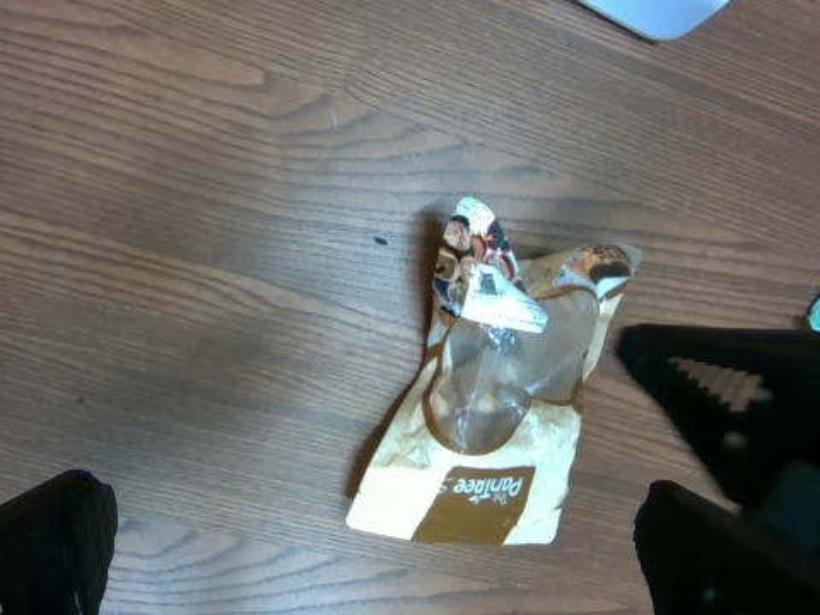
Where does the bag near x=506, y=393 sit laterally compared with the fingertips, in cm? Roughly 8.3 centimetres right.
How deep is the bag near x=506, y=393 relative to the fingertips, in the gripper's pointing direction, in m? Roughly 0.213 metres ahead of the tips.
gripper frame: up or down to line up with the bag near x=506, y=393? Go down.
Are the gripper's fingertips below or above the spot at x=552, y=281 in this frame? The gripper's fingertips appear below the spot at x=552, y=281 in the frame.
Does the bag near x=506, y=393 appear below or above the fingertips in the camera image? In the camera image, the bag near x=506, y=393 is above the fingertips.
